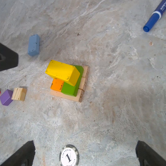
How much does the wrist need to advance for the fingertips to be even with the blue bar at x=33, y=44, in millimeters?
Roughly 270 millimeters.

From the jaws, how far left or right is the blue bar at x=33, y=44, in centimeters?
14.6 centimeters left, more or less.

